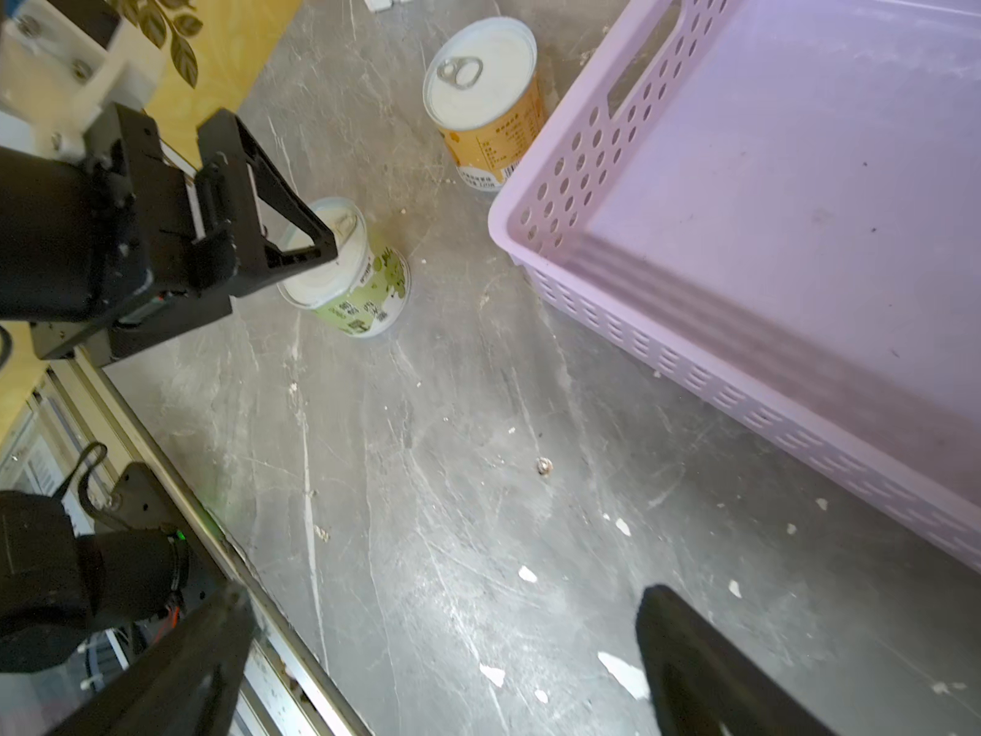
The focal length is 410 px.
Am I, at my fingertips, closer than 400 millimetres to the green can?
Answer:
yes
